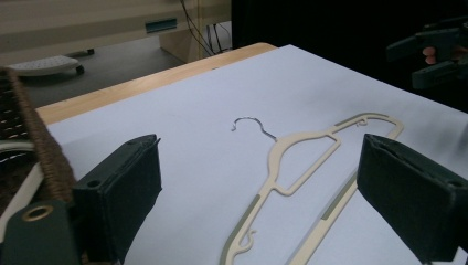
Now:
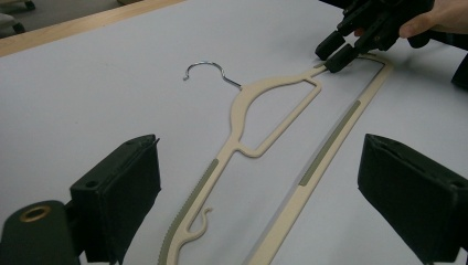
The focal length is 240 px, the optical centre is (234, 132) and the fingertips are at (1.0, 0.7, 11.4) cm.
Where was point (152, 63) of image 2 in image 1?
[208, 116]
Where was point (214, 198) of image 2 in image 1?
[257, 223]
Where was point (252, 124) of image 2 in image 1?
[285, 169]
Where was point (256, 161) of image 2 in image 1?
[288, 199]
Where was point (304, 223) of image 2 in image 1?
[324, 248]
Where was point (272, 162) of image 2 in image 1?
[300, 200]
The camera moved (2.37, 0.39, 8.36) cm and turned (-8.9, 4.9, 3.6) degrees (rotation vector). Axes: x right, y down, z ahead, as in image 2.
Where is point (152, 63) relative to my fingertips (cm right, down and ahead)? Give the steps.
In image 1: (208, 116)
Lens distortion: small
Corrected for the turn = (208, 116) rotated by (8.9, -4.9, -3.6) degrees = (184, 80)
Shift in x = 184 - 152 = 32 px
Pixels from centre = 184 - 234 = -50 px
Depth = (focal length × move right - pixels from centre × move ahead) / shift = (240 × 2.37 - (-50) × 8.36) / 32 = (568.8 - (-418)) / 32 = 986.8 / 32 = 30.8 cm
Right of the camera = (x - centre x) × depth / focal length = (152 - 234) × 30.8 / 240 = -10.5 cm
Down from the camera = (y - centre y) × depth / focal length = (63 - 132) × 30.8 / 240 = -8.9 cm
From the fingertips = (right, down, depth) - fingertips = (-10.5, -8.9, 30.8) - (1.0, 0.7, 11.4) = (-11.5, -9.6, 19.4) cm
Would the fingertips close on that exact spot? no
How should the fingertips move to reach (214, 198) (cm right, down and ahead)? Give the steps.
In image 1: (257, 223)
Lens distortion: small
Corrected for the turn = (257, 223) rotated by (8.9, -4.9, -3.6) degrees = (240, 181)
Shift in x = 240 - 214 = 26 px
Pixels from centre = 240 - 234 = 6 px
Depth = (focal length × move right - pixels from centre × move ahead) / shift = (240 × 2.37 - 6 × 8.36) / 26 = (568.8 - 50.16) / 26 = 518.64 / 26 = 19.9 cm
Right of the camera = (x - centre x) × depth / focal length = (214 - 234) × 19.9 / 240 = -1.7 cm
Down from the camera = (y - centre y) × depth / focal length = (198 - 132) × 19.9 / 240 = 5.5 cm
From the fingertips = (right, down, depth) - fingertips = (-1.7, 5.5, 19.9) - (1.0, 0.7, 11.4) = (-2.7, 4.8, 8.5) cm
Would the fingertips close on that exact spot? no
